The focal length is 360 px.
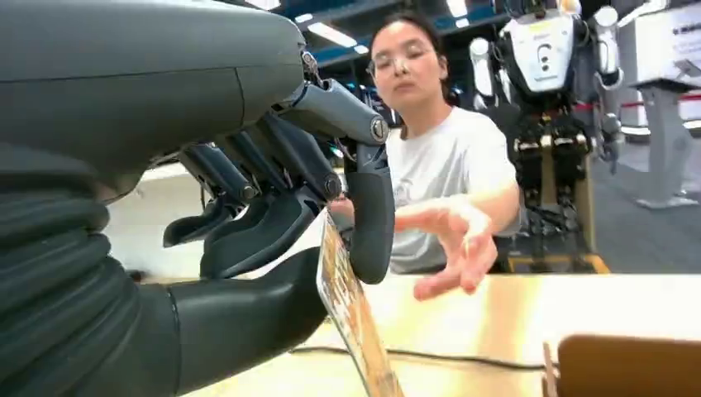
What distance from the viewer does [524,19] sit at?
77.50 inches

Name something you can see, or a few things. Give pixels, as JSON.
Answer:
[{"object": "card", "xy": [352, 311]}]
